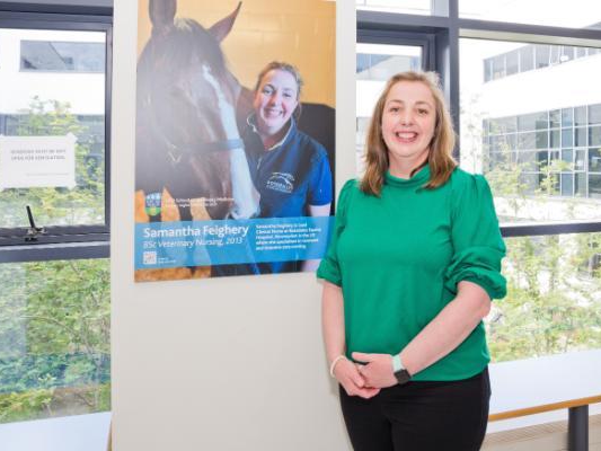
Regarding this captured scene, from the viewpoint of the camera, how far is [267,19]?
5.43 feet

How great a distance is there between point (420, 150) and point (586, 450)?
4.83 feet

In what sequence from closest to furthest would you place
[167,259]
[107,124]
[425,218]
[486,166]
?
[425,218]
[167,259]
[107,124]
[486,166]

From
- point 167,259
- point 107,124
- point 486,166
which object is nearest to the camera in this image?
point 167,259

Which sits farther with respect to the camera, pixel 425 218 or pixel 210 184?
pixel 210 184

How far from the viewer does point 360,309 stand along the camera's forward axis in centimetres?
140

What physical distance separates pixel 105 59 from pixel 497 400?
2.08 m

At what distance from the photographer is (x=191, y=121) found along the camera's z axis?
5.19ft

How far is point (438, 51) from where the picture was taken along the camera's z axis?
235 cm

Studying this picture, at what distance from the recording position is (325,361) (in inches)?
70.4

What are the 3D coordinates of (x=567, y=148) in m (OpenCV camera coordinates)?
(1.41, -0.41, 2.64)

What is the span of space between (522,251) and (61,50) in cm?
234

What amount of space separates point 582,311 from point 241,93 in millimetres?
2291

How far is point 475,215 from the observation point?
51.8 inches

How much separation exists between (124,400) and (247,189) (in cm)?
78

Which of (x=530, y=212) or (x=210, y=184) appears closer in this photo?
(x=210, y=184)

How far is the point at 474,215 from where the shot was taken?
1.31 metres

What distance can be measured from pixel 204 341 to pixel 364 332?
569mm

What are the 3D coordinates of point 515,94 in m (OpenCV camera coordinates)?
(1.08, -0.66, 2.52)

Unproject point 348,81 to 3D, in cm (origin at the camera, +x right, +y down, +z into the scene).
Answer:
(17, -51, 178)

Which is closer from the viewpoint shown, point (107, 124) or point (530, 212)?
point (107, 124)

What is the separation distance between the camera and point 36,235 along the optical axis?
6.28 feet

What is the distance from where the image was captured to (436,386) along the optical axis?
1.31 m
